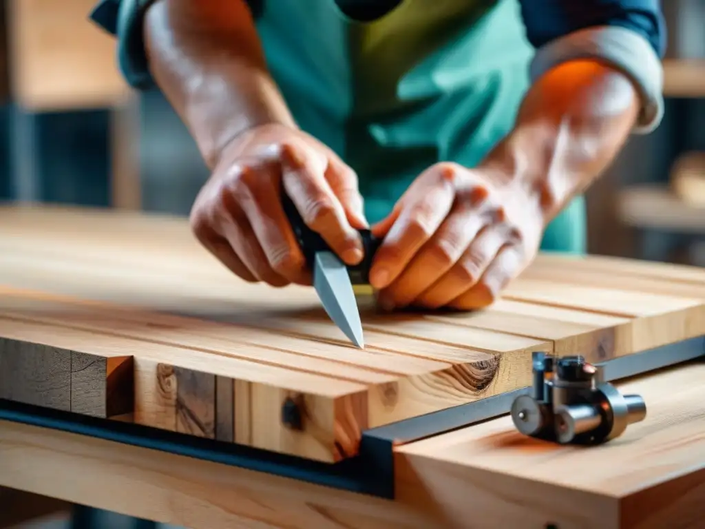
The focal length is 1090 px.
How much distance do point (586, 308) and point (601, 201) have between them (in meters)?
2.12

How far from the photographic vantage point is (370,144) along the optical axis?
1.42 m

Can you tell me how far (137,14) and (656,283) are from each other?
2.21 ft

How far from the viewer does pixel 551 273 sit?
118cm

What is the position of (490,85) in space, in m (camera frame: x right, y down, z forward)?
(0.19, -0.24, 1.46)

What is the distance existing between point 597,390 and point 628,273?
1.70 ft

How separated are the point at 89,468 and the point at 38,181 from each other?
7.96 feet

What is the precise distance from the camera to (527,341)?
0.84 m

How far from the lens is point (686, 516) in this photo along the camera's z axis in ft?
2.13

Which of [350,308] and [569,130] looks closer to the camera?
[350,308]

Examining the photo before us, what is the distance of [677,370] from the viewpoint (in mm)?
946

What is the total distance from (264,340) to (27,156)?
95.6 inches

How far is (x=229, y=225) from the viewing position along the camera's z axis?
0.96 meters

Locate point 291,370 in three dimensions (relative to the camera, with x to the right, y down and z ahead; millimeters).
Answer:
(-42, 73, 756)

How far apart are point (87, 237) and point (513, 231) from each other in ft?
2.27

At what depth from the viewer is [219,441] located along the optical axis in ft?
2.45

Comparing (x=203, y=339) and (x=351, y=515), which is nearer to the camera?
(x=351, y=515)

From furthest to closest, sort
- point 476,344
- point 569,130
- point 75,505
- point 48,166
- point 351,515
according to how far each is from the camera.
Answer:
point 48,166 > point 75,505 > point 569,130 > point 476,344 > point 351,515

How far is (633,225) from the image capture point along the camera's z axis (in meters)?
2.94

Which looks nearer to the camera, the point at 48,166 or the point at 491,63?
the point at 491,63

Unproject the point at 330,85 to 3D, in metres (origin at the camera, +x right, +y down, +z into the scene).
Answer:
(-0.03, -0.23, 1.42)

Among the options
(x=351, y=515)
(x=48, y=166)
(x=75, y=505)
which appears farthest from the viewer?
(x=48, y=166)

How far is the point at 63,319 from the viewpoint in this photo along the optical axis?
3.01ft
